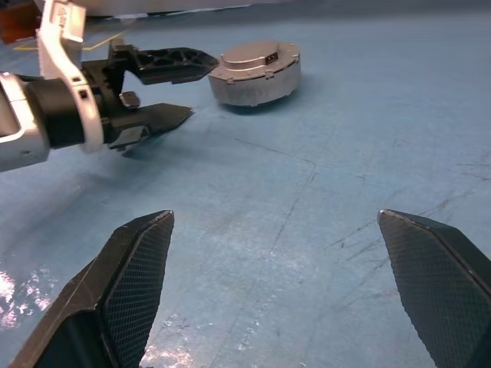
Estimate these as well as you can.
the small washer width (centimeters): 9.2
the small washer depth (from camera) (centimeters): 29.0
